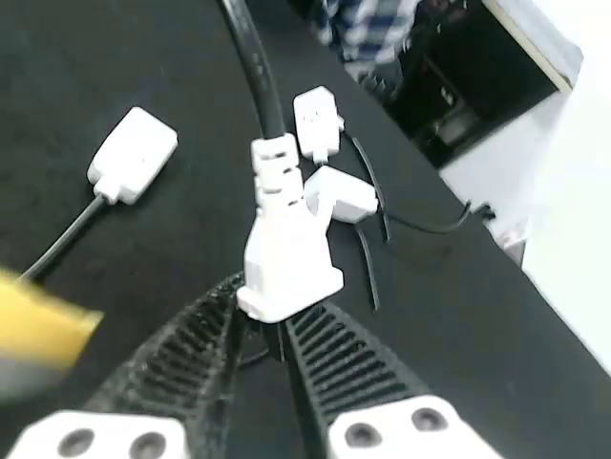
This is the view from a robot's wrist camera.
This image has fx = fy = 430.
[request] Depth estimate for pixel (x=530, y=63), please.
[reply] Depth: 124.9 centimeters.
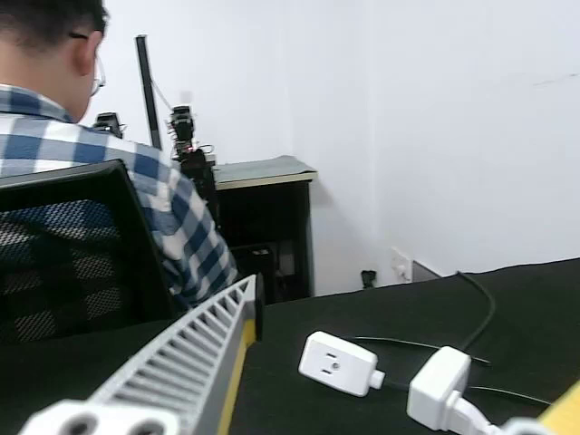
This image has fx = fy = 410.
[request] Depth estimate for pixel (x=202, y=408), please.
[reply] Depth: 8.2 centimeters.
